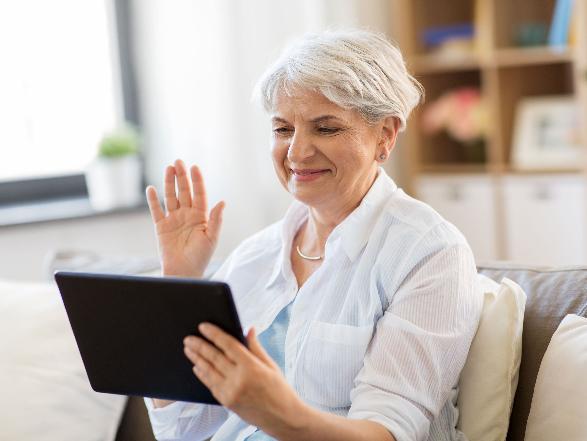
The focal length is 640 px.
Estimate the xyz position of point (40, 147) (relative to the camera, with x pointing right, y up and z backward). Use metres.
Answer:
(-1.10, 0.32, -2.78)

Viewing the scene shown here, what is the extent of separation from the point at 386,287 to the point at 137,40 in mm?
2139

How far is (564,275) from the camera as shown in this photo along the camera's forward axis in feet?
4.00

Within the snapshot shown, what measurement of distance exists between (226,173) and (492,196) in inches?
51.2

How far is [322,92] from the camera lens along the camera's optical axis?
114 centimetres

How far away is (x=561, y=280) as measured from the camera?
3.97 feet

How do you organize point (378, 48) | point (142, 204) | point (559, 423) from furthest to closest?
point (142, 204) > point (378, 48) > point (559, 423)

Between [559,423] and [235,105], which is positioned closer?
[559,423]

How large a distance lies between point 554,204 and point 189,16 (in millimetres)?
1824

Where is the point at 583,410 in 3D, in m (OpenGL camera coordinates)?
(0.44, -0.29, -0.97)

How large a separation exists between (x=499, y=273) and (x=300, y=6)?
1.96 metres

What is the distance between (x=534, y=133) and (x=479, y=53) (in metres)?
0.46

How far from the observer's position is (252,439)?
3.99 ft

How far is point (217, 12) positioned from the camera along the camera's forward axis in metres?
2.74

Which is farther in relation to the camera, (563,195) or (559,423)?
(563,195)

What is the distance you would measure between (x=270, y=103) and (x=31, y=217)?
1.60 meters

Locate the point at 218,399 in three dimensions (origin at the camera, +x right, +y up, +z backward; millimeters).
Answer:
(-99, -238, -855)

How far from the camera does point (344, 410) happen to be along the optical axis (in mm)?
1135

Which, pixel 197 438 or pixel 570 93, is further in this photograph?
pixel 570 93

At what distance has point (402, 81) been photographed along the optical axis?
4.02 ft

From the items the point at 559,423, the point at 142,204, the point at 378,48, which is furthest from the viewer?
the point at 142,204

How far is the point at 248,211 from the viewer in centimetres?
284

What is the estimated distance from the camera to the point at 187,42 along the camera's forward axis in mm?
2728
